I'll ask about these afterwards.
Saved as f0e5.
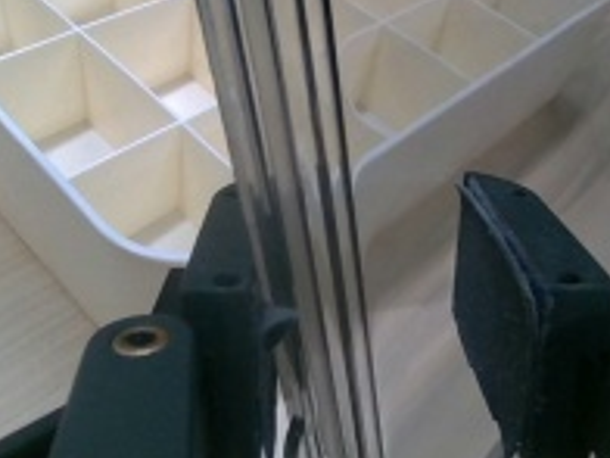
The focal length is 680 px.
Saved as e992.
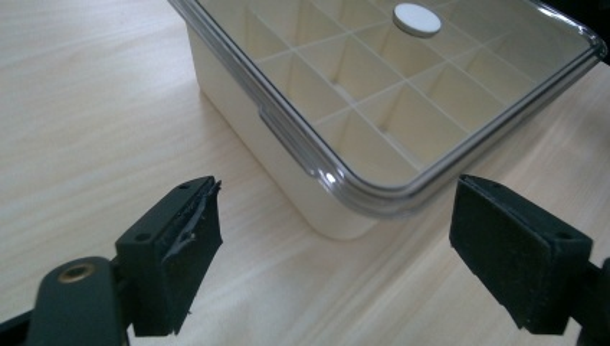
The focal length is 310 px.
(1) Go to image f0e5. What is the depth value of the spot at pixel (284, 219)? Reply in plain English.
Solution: Approximately 7.6 cm.
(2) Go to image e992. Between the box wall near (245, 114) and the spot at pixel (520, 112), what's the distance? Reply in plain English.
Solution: It comes to 16.4 cm.
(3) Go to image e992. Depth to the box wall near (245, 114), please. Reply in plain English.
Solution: Close to 19.7 cm.
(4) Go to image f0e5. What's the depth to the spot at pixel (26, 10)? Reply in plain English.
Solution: 27.8 cm from the camera.
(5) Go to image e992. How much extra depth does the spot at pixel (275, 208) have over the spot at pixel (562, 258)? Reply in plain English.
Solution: Roughly 14.4 cm farther from the camera.
